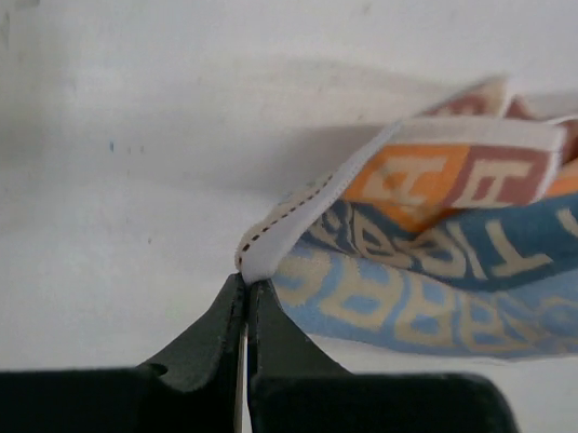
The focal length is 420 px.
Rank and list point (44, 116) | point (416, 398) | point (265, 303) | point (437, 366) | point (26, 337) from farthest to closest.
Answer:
point (437, 366) → point (26, 337) → point (44, 116) → point (265, 303) → point (416, 398)

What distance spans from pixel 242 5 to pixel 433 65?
0.407 ft

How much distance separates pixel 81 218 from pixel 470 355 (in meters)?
0.29

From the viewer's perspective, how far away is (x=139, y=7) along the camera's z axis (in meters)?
0.23

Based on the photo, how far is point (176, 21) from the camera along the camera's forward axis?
0.24 metres

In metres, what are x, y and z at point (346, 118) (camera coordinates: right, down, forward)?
(0.036, -0.062, 0.265)

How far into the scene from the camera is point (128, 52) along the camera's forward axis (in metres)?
0.24

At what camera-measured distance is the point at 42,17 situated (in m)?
0.22

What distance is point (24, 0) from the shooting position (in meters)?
0.22

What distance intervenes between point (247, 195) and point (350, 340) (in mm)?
127

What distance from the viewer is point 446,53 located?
0.27 meters

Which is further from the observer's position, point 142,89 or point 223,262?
point 223,262

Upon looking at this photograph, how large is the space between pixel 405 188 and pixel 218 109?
0.12m

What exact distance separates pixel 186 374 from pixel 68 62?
8.90 inches

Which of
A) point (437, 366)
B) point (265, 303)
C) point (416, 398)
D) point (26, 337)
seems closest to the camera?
point (416, 398)

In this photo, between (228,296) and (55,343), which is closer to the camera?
(228,296)

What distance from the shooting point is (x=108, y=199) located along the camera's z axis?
25.3 centimetres

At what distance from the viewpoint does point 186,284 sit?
0.27 metres

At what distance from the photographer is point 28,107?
0.767 ft

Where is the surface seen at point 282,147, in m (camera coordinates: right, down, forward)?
(-0.004, -0.043, 0.263)

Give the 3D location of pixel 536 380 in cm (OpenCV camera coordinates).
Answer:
(19.7, 13.1, 34.0)

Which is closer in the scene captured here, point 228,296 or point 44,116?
point 228,296

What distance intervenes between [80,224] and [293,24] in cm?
17.7
